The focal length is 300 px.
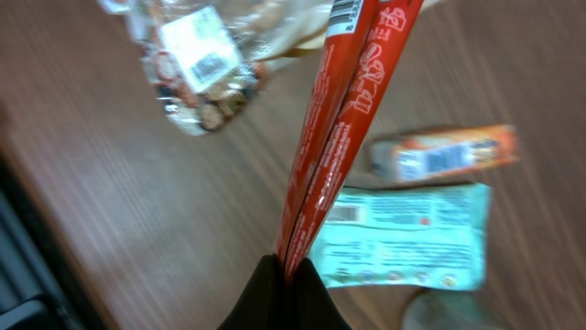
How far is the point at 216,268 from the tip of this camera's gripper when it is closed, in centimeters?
16.6

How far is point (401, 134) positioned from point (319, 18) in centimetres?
10.5

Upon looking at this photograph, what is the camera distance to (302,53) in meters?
0.23

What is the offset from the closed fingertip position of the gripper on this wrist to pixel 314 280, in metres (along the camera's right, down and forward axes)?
(0.006, -0.006, -0.020)

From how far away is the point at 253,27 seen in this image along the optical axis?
0.660 feet

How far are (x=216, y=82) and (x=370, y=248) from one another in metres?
0.16

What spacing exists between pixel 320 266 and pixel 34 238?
0.748 feet

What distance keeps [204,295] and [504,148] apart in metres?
0.24

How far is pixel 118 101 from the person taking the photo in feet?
0.77

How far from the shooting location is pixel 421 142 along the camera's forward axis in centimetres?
17.9

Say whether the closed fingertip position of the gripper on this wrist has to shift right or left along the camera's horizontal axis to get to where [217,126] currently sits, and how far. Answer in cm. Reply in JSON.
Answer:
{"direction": "left", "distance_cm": 5.4}

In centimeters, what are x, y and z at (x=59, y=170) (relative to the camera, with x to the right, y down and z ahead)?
(-18.9, 0.6, 24.1)

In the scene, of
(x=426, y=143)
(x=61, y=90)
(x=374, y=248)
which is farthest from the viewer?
(x=61, y=90)

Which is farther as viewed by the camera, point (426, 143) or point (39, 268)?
point (39, 268)

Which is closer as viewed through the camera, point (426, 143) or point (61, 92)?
point (426, 143)

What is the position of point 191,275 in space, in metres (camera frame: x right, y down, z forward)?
(-0.081, 0.092, 0.243)

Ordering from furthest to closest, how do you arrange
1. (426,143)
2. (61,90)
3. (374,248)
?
(61,90) → (374,248) → (426,143)

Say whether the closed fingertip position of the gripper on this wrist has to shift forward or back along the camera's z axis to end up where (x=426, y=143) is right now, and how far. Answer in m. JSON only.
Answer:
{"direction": "forward", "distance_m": 0.083}

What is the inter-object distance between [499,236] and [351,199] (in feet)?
0.42

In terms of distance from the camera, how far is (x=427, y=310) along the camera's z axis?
21.5 cm

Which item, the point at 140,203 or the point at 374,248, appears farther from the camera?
the point at 140,203

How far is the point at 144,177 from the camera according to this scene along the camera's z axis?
0.783 ft

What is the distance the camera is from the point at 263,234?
23.8 centimetres

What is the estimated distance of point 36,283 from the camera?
227mm

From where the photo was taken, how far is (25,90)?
237 millimetres

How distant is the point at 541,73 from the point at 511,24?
4.4cm

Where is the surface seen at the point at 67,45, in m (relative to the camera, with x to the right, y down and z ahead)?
(-0.177, -0.094, 0.233)
